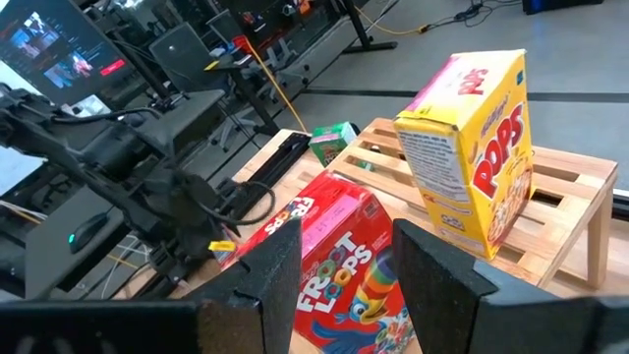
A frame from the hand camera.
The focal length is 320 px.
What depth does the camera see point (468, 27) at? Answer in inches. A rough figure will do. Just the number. 107
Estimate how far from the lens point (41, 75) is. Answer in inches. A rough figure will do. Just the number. 44
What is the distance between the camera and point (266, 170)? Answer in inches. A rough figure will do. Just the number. 31
